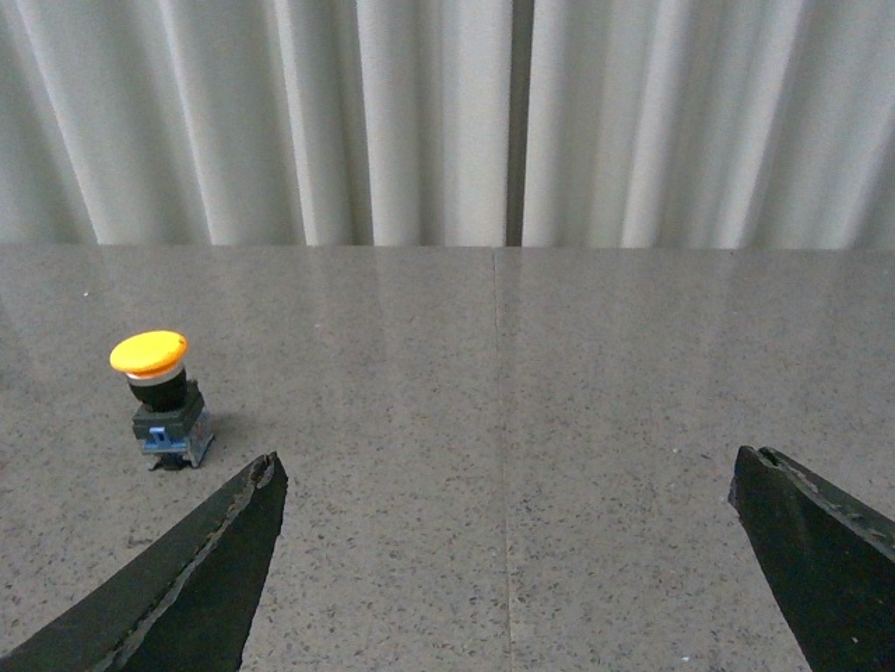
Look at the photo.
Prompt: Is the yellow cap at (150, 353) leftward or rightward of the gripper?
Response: left

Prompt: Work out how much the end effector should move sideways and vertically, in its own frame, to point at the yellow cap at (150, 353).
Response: left: 0.167 metres, then down: 0.083 metres

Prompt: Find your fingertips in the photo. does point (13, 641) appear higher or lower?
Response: lower

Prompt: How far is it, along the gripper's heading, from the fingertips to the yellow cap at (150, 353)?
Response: ~0.176 metres

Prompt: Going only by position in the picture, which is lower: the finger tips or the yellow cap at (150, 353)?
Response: the finger tips

